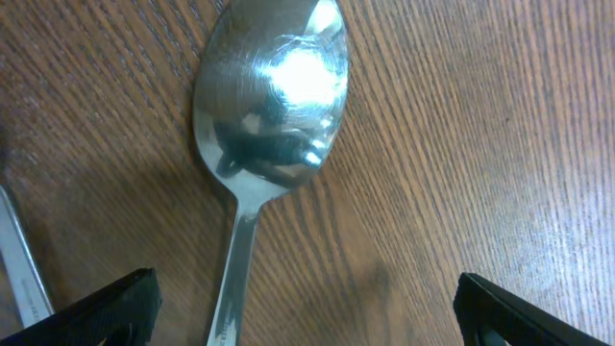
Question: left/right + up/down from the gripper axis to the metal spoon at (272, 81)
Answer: It's 9 millimetres to the left and 57 millimetres up in the gripper's frame.

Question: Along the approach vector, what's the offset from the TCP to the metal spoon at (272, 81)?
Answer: 22 millimetres from the fingertips.

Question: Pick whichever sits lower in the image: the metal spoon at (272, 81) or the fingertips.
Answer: In the image, the fingertips appear lower than the metal spoon at (272, 81).

